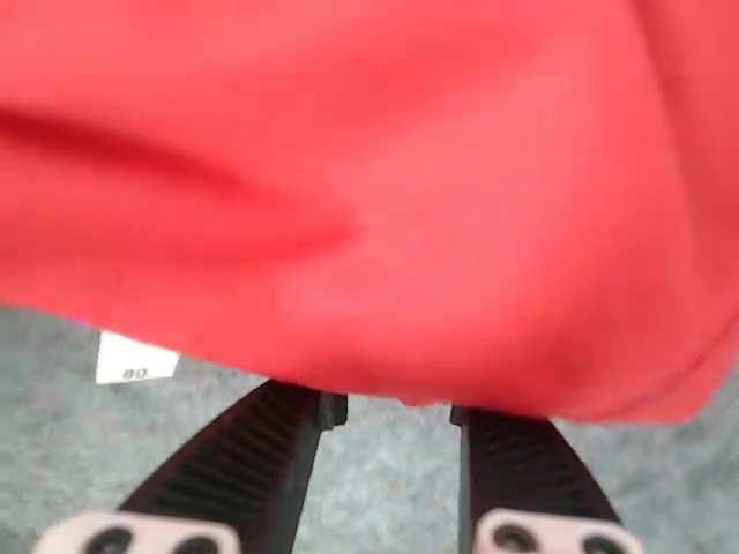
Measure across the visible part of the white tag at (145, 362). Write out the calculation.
Real span ≈ 2.3 cm
Endpoints: (97, 357), (176, 366)
Span in pixels = √((176 - 97)² + (366 - 357)²) = 80 px
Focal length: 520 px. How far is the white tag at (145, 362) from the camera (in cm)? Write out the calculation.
Depth = focal length × real span / span in pixels = 520 × 2.3 / 80 = 14.9 cm
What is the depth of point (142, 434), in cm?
16.5
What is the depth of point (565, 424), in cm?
15.0
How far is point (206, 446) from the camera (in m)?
0.093
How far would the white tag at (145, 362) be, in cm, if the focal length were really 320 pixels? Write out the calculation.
Depth = focal length × real span / span in pixels = 320 × 2.3 / 80 = 9.2 cm
